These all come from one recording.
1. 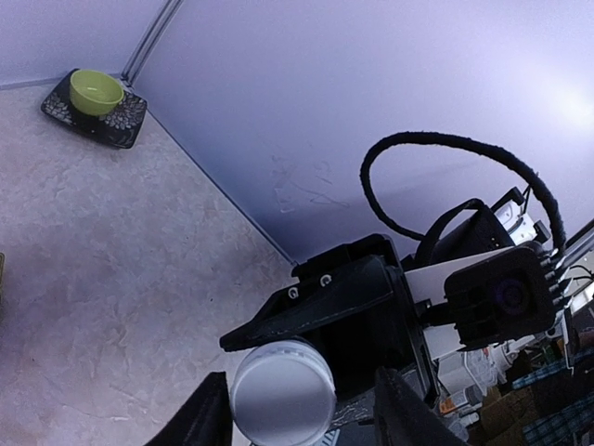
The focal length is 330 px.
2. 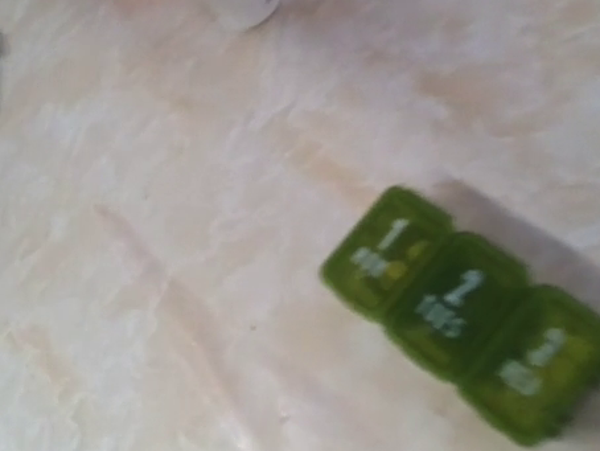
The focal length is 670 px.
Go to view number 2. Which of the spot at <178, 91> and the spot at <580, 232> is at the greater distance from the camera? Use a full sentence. In terms of distance to the camera, between the spot at <178, 91> and the spot at <580, 232> the larger belongs to the spot at <178, 91>.
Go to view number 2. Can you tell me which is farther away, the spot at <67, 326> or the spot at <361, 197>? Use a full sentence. For the spot at <67, 326> versus the spot at <361, 197>, the deeper object is the spot at <67, 326>.
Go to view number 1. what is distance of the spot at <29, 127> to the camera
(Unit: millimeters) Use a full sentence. The picture puts the spot at <29, 127> at a depth of 399 millimetres.
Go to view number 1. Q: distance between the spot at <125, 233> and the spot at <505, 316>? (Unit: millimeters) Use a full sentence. The vector from the spot at <125, 233> to the spot at <505, 316> has a length of 471 millimetres.
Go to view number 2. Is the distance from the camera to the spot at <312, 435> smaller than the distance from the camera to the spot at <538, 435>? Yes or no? No.
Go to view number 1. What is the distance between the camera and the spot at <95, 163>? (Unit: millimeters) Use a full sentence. The z-distance from the camera to the spot at <95, 163> is 470 millimetres.
